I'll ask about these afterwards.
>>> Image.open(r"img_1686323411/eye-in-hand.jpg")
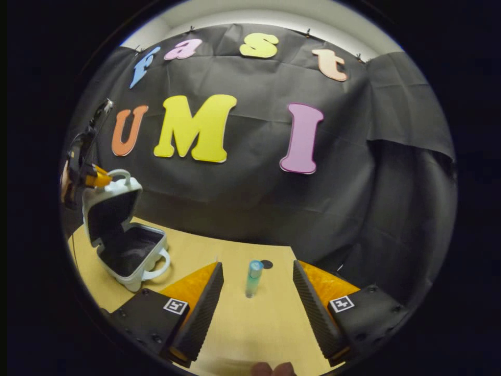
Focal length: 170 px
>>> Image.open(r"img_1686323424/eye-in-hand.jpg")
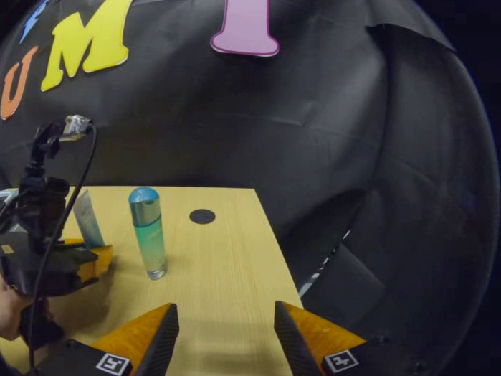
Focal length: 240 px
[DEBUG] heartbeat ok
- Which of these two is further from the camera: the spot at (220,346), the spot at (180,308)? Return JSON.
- {"answer": "spot at (180,308)"}
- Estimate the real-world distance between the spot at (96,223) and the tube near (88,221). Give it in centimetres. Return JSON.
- {"answer_cm": 2.0}
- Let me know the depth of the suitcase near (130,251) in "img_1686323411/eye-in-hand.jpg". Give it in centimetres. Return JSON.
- {"answer_cm": 43.0}
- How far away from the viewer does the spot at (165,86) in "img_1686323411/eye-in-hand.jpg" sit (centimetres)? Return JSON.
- {"answer_cm": 58.2}
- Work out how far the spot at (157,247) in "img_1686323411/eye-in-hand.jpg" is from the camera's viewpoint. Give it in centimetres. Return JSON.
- {"answer_cm": 45.2}
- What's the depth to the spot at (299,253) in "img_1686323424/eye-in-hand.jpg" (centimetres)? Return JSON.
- {"answer_cm": 77.3}
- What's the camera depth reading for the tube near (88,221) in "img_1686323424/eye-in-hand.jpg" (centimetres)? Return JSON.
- {"answer_cm": 25.0}
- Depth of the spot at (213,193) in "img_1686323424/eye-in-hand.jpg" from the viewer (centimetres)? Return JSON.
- {"answer_cm": 56.0}
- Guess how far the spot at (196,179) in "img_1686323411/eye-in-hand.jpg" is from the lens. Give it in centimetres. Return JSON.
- {"answer_cm": 65.9}
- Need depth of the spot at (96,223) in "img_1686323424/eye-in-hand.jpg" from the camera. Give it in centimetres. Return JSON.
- {"answer_cm": 26.9}
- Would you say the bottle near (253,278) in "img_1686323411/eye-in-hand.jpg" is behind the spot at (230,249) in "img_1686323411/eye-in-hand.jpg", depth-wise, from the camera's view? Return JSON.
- {"answer": false}
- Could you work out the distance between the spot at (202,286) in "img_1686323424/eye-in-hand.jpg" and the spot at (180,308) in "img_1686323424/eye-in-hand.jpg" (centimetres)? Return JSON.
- {"answer_cm": 5.1}
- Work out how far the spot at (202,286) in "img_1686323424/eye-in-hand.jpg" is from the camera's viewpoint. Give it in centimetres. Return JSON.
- {"answer_cm": 28.3}
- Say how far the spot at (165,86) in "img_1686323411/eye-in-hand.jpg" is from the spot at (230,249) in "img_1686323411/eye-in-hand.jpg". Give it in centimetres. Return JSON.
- {"answer_cm": 91.0}
